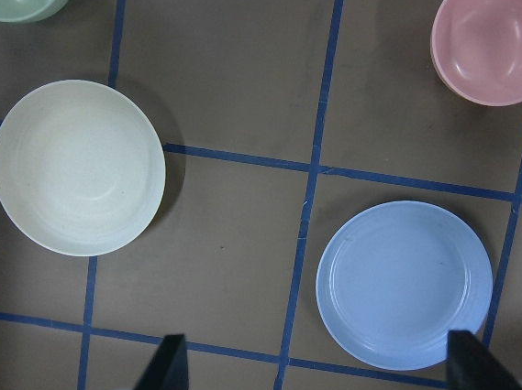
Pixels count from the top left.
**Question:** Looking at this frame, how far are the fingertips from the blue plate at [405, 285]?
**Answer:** approx. 38.0 cm

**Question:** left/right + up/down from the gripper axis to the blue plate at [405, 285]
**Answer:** right by 13.3 cm and down by 9.6 cm

